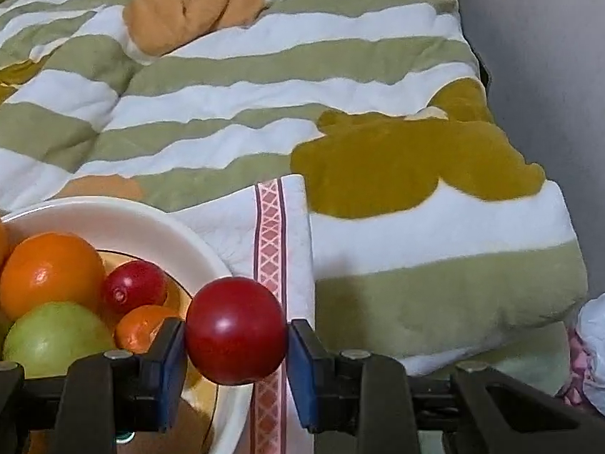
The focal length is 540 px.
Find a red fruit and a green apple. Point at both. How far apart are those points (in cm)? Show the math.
Red fruit: pixel (234, 321), depth ≈ 13.3 cm
Green apple: pixel (48, 337), depth ≈ 20.8 cm
Gap across the image ≈ 8.1 cm
Depth gap = 20.8 − 13.3 = 7.5 cm
Total distance = √(gap across the image² + depth gap²) = √(8.1² + 7.5²) = 11.0 cm
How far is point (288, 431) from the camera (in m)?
0.221
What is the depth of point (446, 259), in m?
0.385
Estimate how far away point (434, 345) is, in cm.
39.2
